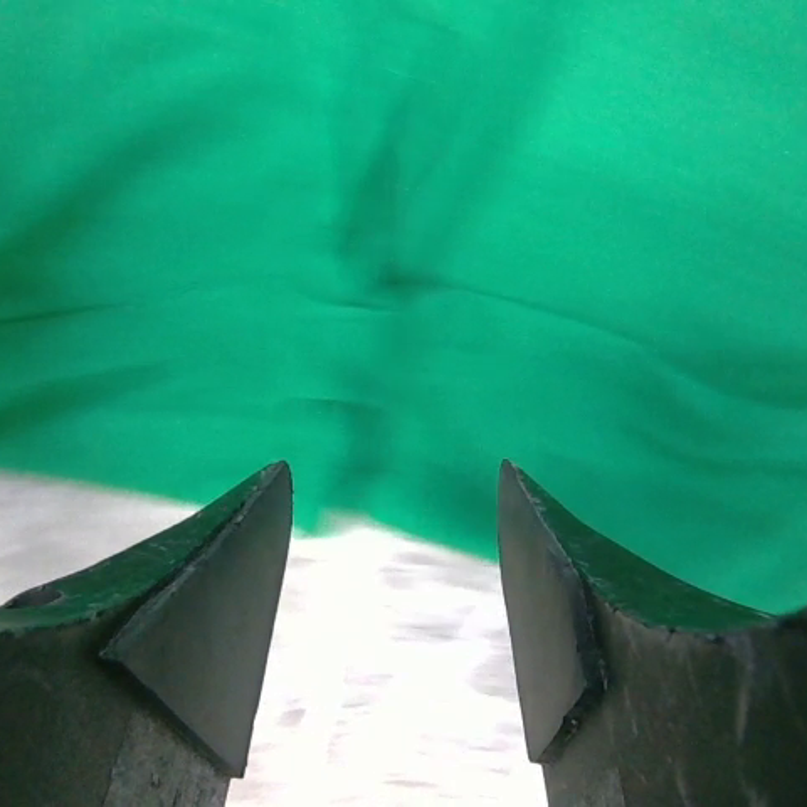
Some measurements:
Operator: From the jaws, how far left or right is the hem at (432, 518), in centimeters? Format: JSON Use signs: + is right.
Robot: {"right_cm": 1}
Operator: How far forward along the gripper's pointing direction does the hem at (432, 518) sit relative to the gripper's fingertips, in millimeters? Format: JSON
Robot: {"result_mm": 30}
